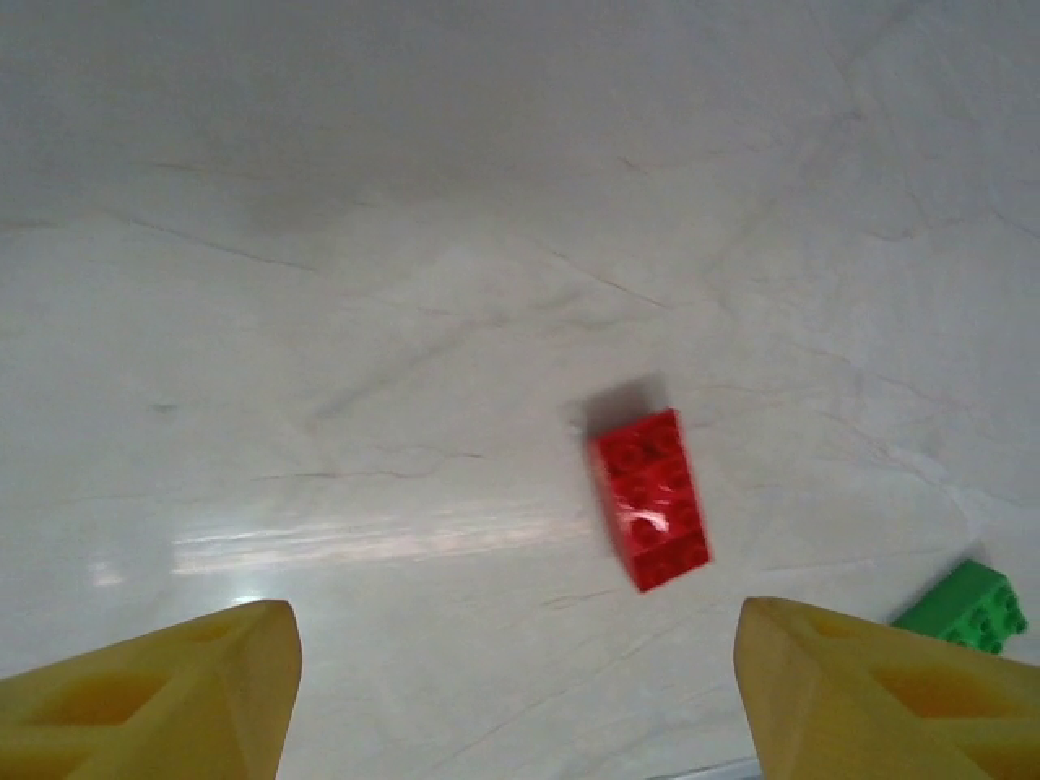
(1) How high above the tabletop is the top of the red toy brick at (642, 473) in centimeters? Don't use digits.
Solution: Two centimetres
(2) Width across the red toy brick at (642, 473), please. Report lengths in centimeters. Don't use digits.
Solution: Three centimetres
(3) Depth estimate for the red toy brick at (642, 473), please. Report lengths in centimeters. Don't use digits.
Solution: Twenty-two centimetres
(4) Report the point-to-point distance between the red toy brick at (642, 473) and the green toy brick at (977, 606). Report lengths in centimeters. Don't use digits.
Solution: Nineteen centimetres
